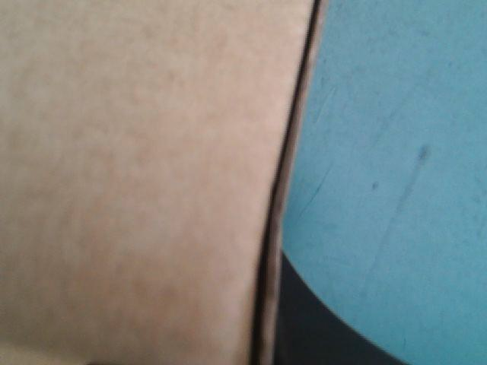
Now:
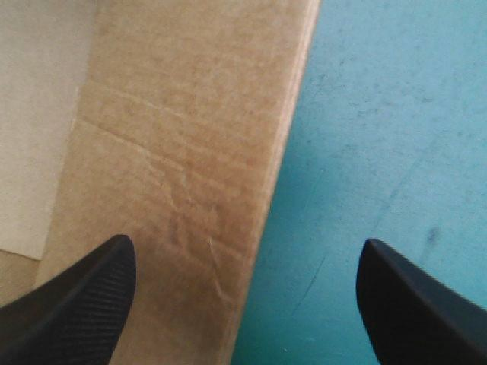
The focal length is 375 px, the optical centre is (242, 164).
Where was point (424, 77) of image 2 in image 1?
[424, 13]
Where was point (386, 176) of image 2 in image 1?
[387, 97]
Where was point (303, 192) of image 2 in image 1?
[315, 107]
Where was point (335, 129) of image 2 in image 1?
[347, 52]
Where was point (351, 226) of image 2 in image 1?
[355, 141]
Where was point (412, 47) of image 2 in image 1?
out of view
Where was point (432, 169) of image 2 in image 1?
[426, 93]
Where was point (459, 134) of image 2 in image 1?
[450, 65]
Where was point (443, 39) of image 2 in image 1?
out of view
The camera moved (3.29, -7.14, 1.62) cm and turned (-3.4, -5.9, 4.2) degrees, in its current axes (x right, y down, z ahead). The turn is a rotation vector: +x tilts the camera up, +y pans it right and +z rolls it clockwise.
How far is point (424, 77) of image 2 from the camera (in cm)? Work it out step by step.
Match in image 1: (424, 13)
Lens distortion: small
With the camera's turn undone = (424, 13) rotated by (3.4, 5.9, -4.2) degrees = (467, -39)
Shift in y = -39 - 77 = -116 px
Pixels from centre = -39 - 164 = -203 px
Depth = (focal length * move down - pixels from centre * move ahead) / shift = (375 * (-7.14) - (-203) * 1.62) / (-116) = (-2677.5 - (-328.86)) / (-116) = -2348.64 / (-116) = 20.2 cm
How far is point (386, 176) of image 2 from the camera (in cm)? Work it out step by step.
Match in image 1: (387, 97)
Lens distortion: small
With the camera's turn undone = (387, 97) rotated by (3.4, 5.9, -4.2) degrees = (429, 57)
Shift in y = 57 - 176 = -119 px
Pixels from centre = 57 - 164 = -107 px
Depth = (focal length * move down - pixels from centre * move ahead) / shift = (375 * (-7.14) - (-107) * 1.62) / (-119) = (-2677.5 - (-173.34)) / (-119) = -2504.16 / (-119) = 21.0 cm
